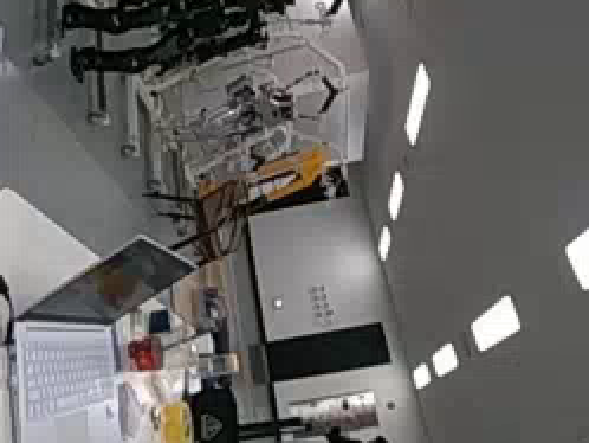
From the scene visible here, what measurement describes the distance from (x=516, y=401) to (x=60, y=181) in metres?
3.73

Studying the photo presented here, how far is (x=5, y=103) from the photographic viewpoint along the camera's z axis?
2.13m

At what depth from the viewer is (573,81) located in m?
2.94

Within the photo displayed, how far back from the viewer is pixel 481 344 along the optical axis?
4.74m

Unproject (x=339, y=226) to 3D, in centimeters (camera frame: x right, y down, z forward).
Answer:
(58.8, 5.9, 714.2)

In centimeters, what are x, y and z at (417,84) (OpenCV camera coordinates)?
(120.1, -136.3, 519.2)

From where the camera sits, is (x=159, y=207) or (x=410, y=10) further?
(x=410, y=10)

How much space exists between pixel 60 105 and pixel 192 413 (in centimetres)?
192.6

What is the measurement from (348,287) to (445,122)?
288.1 centimetres

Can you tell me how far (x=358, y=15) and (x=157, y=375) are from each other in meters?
6.48

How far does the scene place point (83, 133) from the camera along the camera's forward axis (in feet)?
9.70

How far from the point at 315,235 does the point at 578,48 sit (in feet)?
14.93

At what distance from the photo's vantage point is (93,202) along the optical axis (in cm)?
290.4

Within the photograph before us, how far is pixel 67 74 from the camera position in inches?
113.15

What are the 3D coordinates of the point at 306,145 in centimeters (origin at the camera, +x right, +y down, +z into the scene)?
(12.7, -91.9, 624.7)

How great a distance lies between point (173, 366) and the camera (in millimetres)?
1238

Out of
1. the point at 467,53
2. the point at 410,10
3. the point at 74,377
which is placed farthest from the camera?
the point at 410,10

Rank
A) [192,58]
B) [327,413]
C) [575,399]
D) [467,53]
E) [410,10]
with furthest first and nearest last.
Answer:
[327,413]
[410,10]
[467,53]
[575,399]
[192,58]

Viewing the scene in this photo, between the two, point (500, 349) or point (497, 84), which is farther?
point (500, 349)

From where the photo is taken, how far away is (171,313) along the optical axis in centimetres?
140.4

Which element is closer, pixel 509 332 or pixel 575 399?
pixel 575 399

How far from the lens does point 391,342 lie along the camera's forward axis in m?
6.81

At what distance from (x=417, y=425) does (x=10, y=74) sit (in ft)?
19.97
